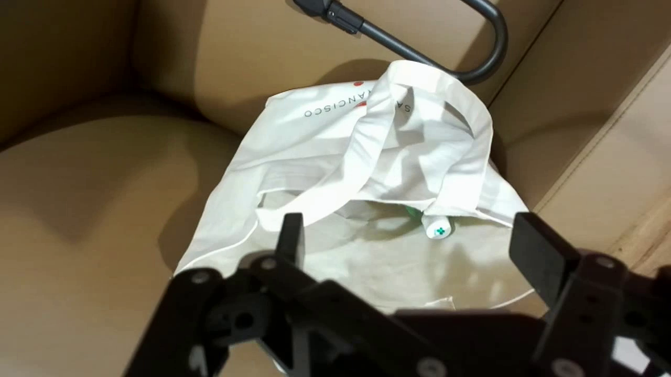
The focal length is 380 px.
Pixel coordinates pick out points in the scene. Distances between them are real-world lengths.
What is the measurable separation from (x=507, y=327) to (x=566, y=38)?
1.611ft

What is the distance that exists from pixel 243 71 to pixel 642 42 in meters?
0.463

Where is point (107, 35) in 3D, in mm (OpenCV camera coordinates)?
(-313, -211, 523)

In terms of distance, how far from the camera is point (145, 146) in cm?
53.3

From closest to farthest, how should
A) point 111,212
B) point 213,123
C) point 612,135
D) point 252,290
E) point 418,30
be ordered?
point 252,290 < point 612,135 < point 111,212 < point 418,30 < point 213,123

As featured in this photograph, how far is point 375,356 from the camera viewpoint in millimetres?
72

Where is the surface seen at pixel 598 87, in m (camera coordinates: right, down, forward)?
(0.257, -0.101, 0.379)

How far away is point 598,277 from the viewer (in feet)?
0.359

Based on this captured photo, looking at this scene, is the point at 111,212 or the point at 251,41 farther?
the point at 251,41

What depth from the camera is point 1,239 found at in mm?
366

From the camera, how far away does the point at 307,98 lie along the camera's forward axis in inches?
21.13

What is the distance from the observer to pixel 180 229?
1.537 feet

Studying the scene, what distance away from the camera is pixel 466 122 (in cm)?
52.1

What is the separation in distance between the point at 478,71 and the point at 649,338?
49.2cm

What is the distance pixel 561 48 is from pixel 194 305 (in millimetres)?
520

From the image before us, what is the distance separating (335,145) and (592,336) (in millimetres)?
408

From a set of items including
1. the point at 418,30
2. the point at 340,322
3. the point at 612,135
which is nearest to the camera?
the point at 340,322

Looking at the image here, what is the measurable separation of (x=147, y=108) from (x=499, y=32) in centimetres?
52.7

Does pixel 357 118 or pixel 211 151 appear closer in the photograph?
pixel 357 118

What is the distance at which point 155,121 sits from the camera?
0.577 metres

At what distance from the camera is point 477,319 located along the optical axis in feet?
0.312

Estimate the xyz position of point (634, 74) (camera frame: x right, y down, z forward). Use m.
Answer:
(0.262, -0.103, 0.340)

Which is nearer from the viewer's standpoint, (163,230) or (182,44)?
(163,230)
